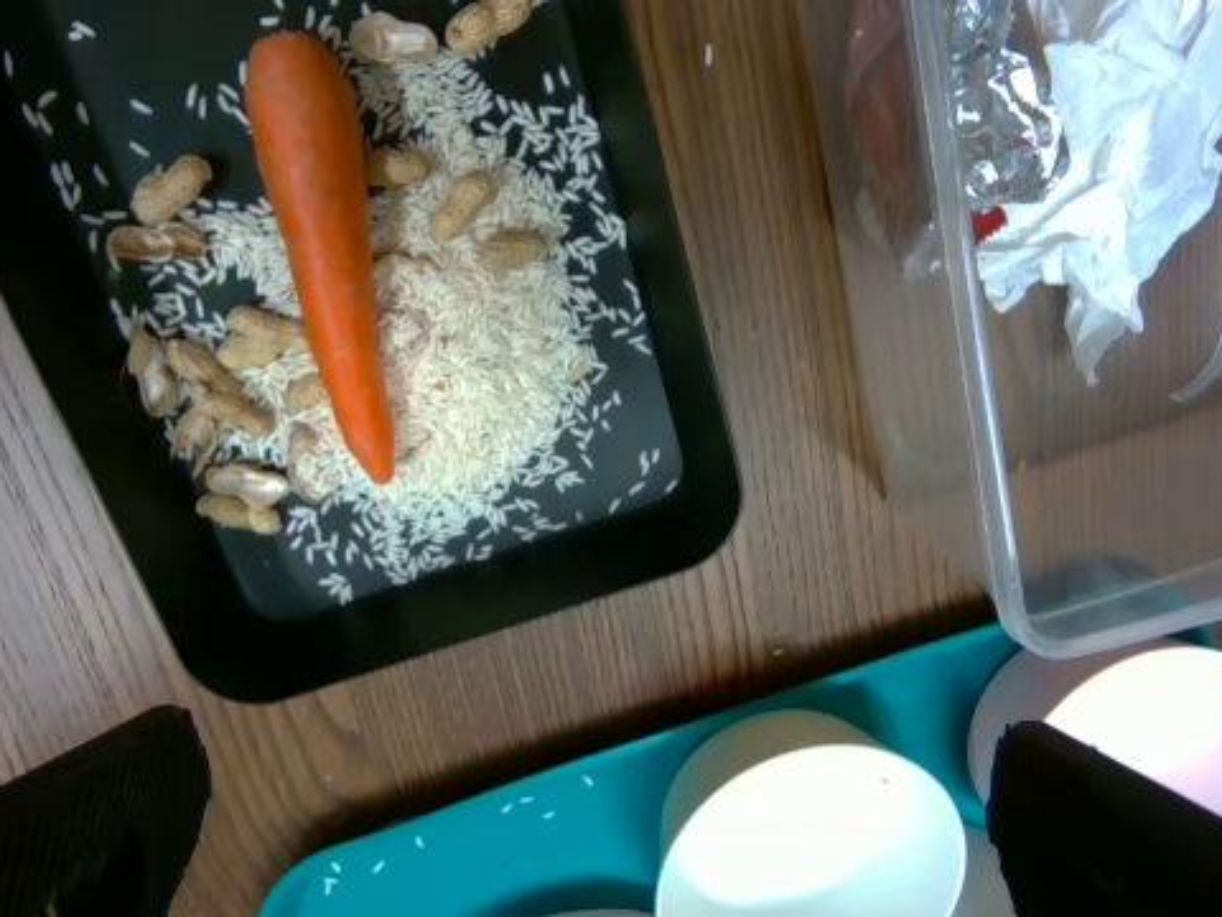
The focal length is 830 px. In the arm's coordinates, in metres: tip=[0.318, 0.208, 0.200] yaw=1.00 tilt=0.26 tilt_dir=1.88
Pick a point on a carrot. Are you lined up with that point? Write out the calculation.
Carrot: at (301, 98)
Where the gripper would land: (504, 413)
Gap right in the image ≈ -0.055 m
Gap up in the image ≈ 0.095 m
Image right, in the arm's axes = (cos(yaw), sin(yaw)) = (cos(1.00), sin(1.00)) = (0.540, 0.841)
Image up, in the arm's axes = (-sin(yaw), cos(yaw)) = (-0.841, 0.540)
Move = gap right * image right + gap up * image up = -0.055 * (0.540, 0.841) + 0.095 * (-0.841, 0.540) = (-0.110, 0.005) m
Goal = tip + move = (0.318, 0.208) + (-0.110, 0.005) = (0.208, 0.213) m
Length of the move = sqrt((-0.110)^2 + 0.005^2) = 0.110 m
Lined up (within 0.02 m)? 0.110 >= 0.02, so no
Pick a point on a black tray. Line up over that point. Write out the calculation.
Black tray: at (268, 640)
Where the gripper would land: (504, 413)
Gap right in the image ≈ -0.084 m
Gap up in the image ≈ -0.079 m
Image right, in the arm's axes = (cos(yaw), sin(yaw)) = (cos(1.00), sin(1.00)) = (0.540, 0.841)
Image up, in the arm's axes = (-sin(yaw), cos(yaw)) = (-0.841, 0.540)
Move = gap right * image right + gap up * image up = -0.084 * (0.540, 0.841) + (-0.079) * (-0.841, 0.540) = (0.021, -0.113) m
Goal = tip + move = (0.318, 0.208) + (0.021, -0.113) = (0.339, 0.095) m
Length of the move = sqrt(0.021^2 + (-0.113)^2) = 0.115 m
Lined up before moving (within 0.02 m)? 0.115 >= 0.02, so no
